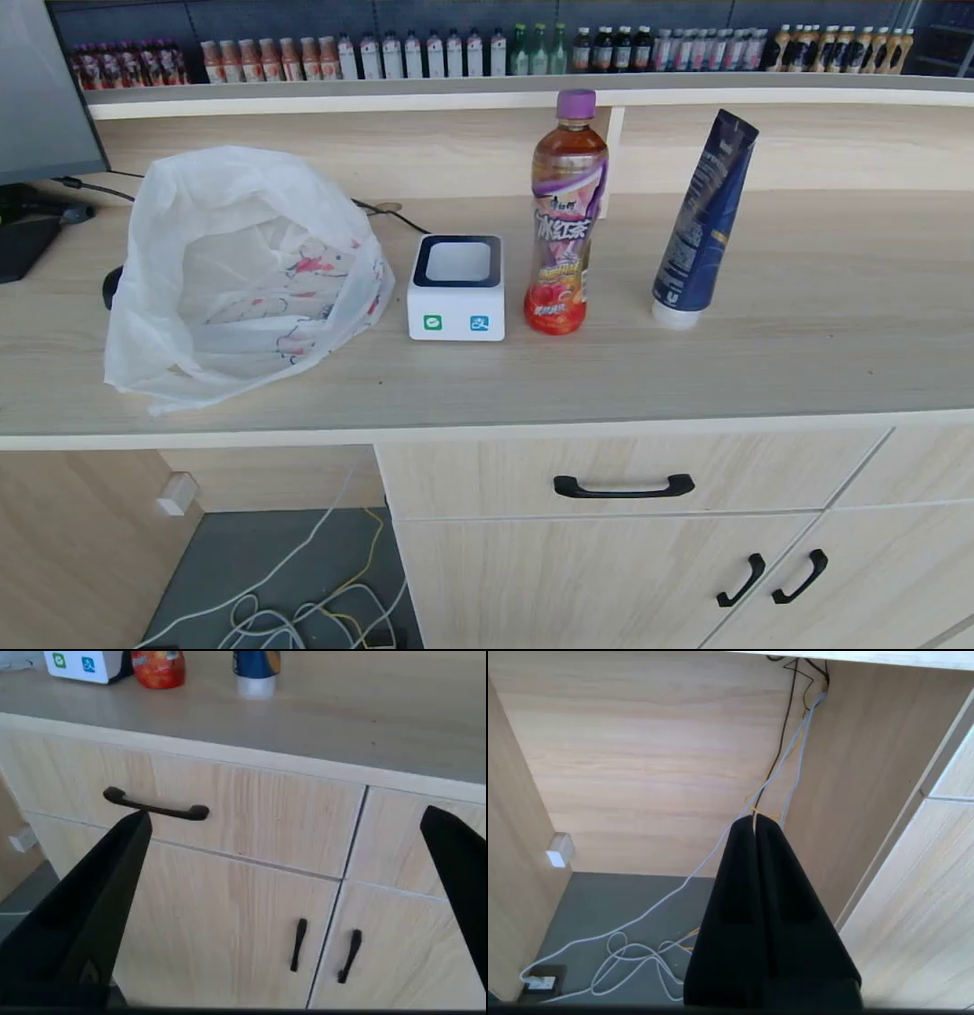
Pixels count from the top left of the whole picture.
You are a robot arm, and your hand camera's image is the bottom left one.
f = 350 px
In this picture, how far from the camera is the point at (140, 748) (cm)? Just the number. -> 36.7
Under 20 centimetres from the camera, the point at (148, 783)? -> no
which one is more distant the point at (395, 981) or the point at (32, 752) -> point at (395, 981)
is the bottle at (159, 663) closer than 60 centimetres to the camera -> yes
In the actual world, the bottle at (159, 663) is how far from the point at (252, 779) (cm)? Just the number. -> 19.9
